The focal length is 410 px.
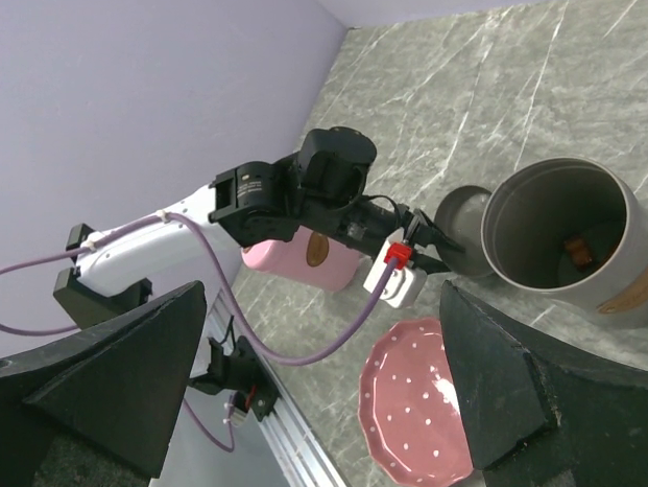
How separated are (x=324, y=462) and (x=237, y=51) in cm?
80.6

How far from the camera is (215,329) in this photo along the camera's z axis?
3.333 feet

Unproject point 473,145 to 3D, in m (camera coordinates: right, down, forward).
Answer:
(0.208, -0.136, 0.562)

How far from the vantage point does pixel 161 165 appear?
0.884 meters

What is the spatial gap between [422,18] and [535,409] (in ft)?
2.661

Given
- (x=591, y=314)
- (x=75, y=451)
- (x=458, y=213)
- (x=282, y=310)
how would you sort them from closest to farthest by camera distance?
(x=75, y=451), (x=591, y=314), (x=458, y=213), (x=282, y=310)

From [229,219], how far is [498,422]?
1.137 ft

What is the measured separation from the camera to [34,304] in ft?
2.792

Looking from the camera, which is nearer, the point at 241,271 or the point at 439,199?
the point at 439,199

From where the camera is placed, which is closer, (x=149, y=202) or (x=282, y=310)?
(x=282, y=310)

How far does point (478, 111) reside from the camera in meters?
0.572

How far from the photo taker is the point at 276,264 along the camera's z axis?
60.6cm

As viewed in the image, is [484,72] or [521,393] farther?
[484,72]

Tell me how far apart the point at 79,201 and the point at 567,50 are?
0.878m

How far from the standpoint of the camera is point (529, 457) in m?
0.078

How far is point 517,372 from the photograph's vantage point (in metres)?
0.083

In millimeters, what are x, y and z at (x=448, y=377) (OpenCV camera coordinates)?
(146, 158, 479)

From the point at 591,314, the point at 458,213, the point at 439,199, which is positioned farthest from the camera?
the point at 439,199

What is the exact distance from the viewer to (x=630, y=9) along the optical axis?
0.443m

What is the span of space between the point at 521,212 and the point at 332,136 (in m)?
0.184

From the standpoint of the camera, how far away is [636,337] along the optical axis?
356 mm

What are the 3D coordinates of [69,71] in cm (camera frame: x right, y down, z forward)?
(-46.9, -31.6, 75.7)
